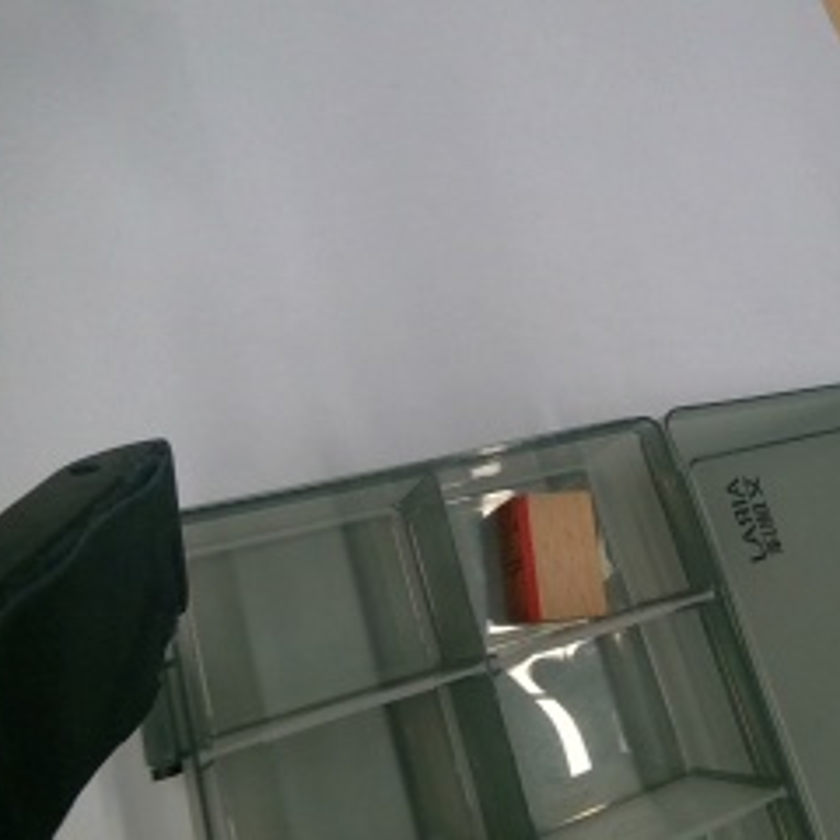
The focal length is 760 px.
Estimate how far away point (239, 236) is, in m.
0.233
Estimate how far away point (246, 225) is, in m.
0.235
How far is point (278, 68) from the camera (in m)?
0.258
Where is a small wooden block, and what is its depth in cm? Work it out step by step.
Pixel: (544, 519)
Edge pixels: (546, 496), (558, 618)
Apparent span = √((558 - 546)² + (618 - 496)²) = 123 px
True span ≈ 3.3 cm
Depth = focal length · true span / apparent span = 760 · 3.3 / 123 = 20.4 cm
